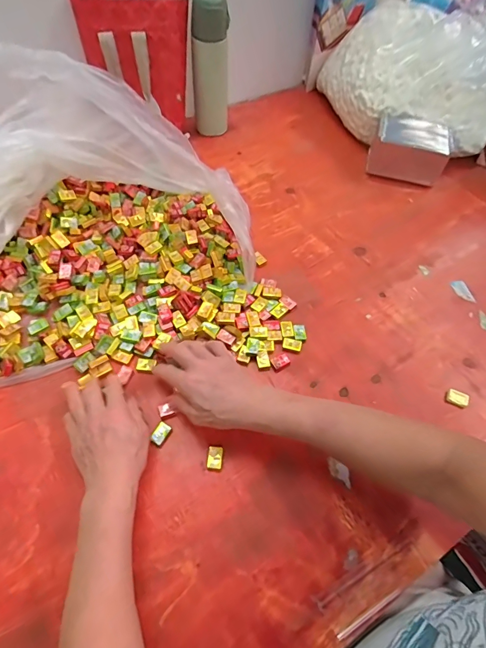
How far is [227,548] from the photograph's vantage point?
39.2cm

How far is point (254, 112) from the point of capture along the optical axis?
88.9 centimetres

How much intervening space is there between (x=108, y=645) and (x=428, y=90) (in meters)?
0.97

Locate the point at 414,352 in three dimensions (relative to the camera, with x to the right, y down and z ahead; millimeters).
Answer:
(248, 41, 529)

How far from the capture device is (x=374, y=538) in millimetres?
401

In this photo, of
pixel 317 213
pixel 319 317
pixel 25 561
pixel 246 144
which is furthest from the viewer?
pixel 246 144

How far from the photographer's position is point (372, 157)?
0.75 metres

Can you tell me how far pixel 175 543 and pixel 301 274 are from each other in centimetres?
41.5

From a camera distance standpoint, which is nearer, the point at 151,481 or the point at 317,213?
the point at 151,481

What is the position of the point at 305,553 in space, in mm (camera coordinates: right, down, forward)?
(67, 246, 392)

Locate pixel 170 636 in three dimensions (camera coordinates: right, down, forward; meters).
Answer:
(-0.069, 0.298, 0.349)

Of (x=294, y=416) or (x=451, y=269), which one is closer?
(x=294, y=416)

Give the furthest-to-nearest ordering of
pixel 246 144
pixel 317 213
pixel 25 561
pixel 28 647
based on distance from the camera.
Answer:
pixel 246 144, pixel 317 213, pixel 25 561, pixel 28 647

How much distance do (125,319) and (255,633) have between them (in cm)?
39.0

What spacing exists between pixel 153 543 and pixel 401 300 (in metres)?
0.48

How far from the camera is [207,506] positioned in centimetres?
41.2

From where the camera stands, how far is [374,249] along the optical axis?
24.79 inches

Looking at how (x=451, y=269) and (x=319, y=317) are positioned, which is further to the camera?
(x=451, y=269)

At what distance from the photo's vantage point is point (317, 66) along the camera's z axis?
34.53 inches

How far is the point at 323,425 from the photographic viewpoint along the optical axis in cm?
37.8

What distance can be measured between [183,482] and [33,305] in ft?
1.10

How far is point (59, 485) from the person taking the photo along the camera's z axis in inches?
16.21

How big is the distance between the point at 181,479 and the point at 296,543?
144mm
